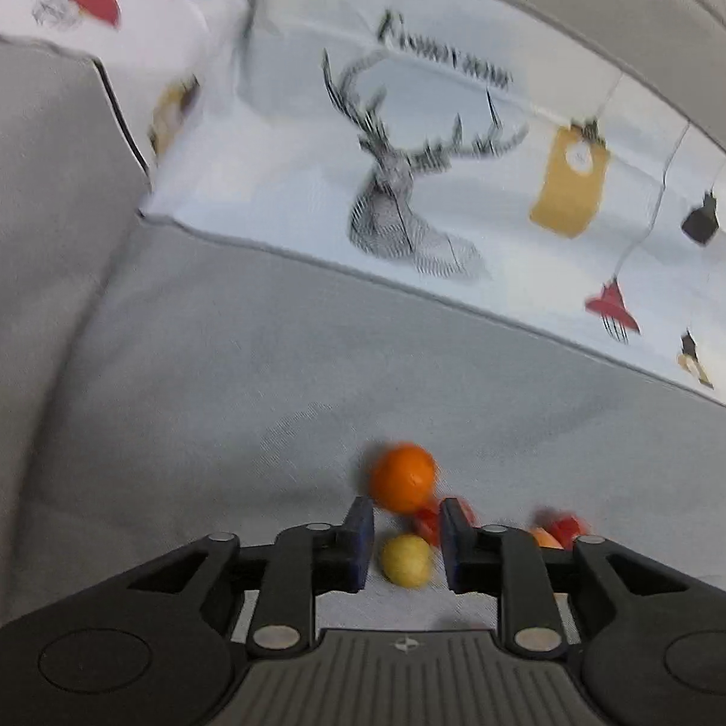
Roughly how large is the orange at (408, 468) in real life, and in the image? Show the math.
True size ~ 3.6 cm
Opposite edges: (388, 509), (420, 446)
Size in the image = sqrt((420 - 388)**2 + (509 - 446)**2) = 71 px
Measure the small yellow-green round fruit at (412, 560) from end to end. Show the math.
True size ~ 2.5 cm
Opposite edges: (380, 560), (431, 560)
Size in the image = 431 - 380 = 51 px
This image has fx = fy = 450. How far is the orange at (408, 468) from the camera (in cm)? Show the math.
Depth = focal length * true size / size in the image = 450 * 3.6 / 71 = 22.8 cm
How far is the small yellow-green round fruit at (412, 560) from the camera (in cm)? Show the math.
Depth = focal length * true size / size in the image = 450 * 2.5 / 51 = 22.1 cm
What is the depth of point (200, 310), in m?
0.25
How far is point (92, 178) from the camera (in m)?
0.17
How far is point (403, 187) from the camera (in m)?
0.35
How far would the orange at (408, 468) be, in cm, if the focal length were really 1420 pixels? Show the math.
Depth = focal length * true size / size in the image = 1420 * 3.6 / 71 = 72.0 cm
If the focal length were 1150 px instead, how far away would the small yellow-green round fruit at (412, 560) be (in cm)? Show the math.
Depth = focal length * true size / size in the image = 1150 * 2.5 / 51 = 56.4 cm
